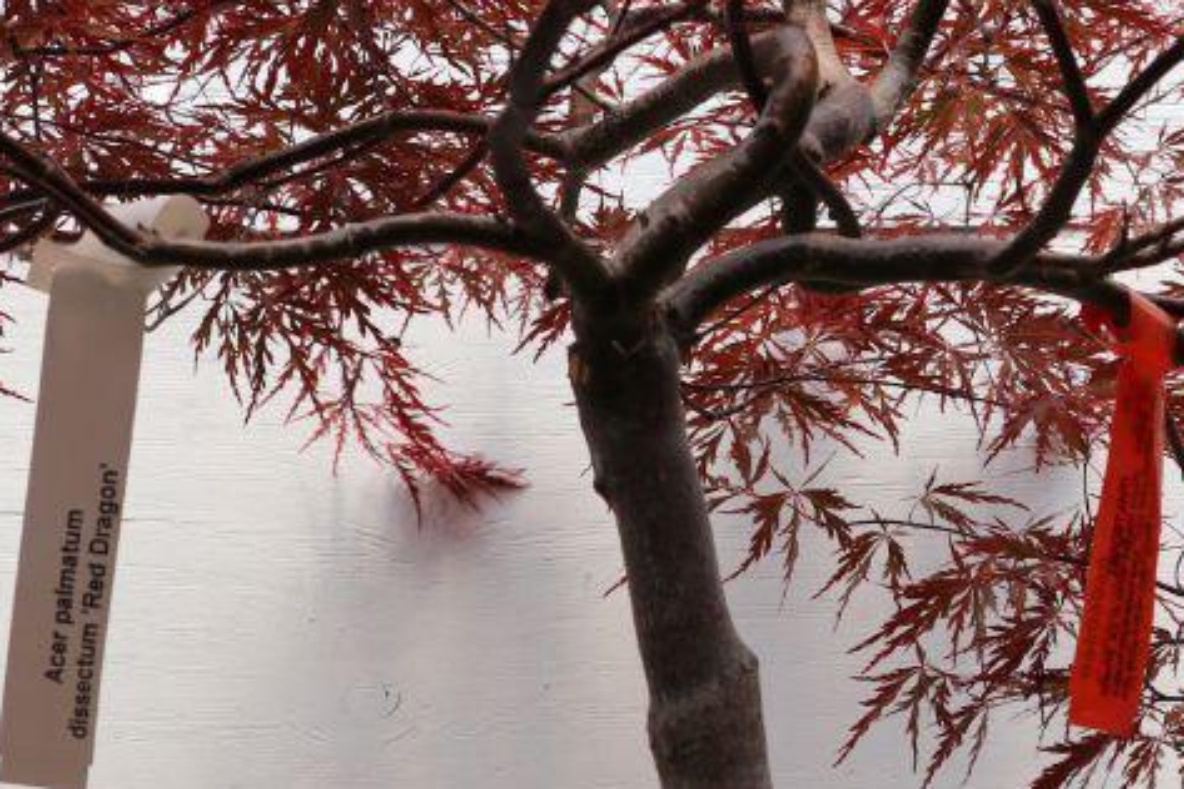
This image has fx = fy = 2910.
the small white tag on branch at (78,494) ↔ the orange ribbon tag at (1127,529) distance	27.5 centimetres
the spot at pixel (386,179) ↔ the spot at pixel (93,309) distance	19.9 centimetres
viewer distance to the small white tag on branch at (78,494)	74.8 centimetres
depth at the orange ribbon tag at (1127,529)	77.9 centimetres
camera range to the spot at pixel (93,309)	74.2 centimetres
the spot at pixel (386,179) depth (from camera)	93.4 centimetres
